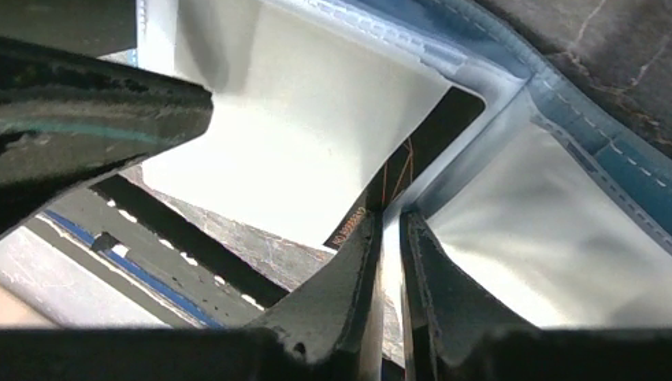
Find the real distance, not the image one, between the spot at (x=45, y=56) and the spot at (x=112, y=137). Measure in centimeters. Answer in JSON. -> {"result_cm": 1.9}
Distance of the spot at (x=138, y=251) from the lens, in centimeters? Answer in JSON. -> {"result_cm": 30.2}
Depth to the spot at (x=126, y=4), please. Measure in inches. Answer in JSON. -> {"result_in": 4.5}
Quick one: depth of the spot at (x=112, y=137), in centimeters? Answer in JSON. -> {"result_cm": 9.9}
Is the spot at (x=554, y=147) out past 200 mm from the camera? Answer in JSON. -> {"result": false}
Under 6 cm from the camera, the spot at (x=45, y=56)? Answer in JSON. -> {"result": false}
